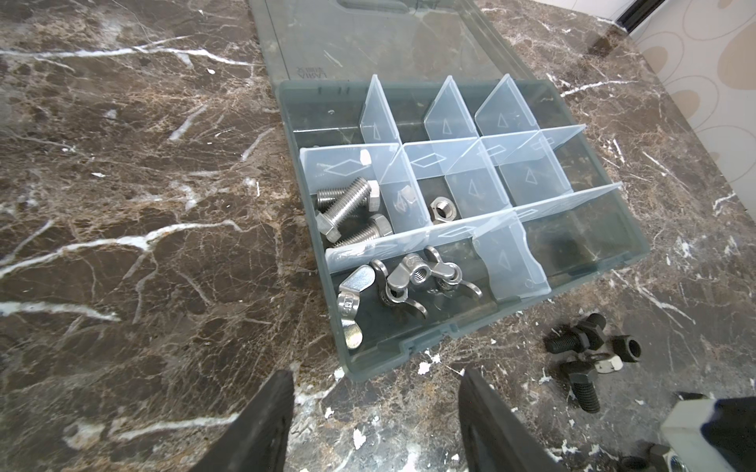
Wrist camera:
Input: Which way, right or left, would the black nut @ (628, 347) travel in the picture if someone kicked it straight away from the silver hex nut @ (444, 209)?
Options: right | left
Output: right
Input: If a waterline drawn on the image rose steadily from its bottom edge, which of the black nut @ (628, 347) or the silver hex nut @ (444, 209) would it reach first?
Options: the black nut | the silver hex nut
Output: the black nut
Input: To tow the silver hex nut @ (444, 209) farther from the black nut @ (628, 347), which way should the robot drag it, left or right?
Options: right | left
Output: left
